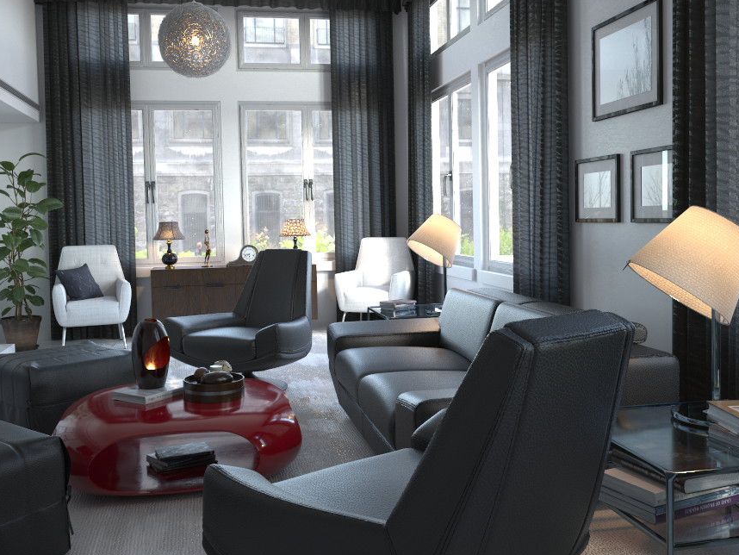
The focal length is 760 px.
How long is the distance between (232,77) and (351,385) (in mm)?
4258

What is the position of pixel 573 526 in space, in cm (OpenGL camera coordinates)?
(42, -51, -160)

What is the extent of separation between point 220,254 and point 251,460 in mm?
3970

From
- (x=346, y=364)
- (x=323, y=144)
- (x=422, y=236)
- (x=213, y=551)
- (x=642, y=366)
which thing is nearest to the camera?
(x=213, y=551)

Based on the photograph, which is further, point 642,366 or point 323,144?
point 323,144

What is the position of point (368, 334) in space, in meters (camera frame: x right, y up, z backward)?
(-0.01, -0.30, -3.99)

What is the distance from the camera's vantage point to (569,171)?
4131mm

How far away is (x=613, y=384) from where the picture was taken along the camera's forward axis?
151 cm

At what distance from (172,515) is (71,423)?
1.77ft

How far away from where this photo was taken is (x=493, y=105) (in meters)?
5.33

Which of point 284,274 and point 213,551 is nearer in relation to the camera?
point 213,551

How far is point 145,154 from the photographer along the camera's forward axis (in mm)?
6721

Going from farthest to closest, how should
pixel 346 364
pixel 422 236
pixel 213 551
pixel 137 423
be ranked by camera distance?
pixel 422 236 → pixel 346 364 → pixel 137 423 → pixel 213 551

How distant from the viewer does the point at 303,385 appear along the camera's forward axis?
15.2ft

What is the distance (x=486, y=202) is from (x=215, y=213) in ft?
8.60

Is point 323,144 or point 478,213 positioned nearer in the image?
point 478,213

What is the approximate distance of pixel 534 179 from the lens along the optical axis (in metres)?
4.26

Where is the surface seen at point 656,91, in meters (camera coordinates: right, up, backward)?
(1.24, 0.80, -3.28)

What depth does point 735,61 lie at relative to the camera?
2.65 metres

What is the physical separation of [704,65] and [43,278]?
18.5ft

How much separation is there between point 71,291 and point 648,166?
179 inches

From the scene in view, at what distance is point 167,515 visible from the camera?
263cm

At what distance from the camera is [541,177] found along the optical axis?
13.7 ft
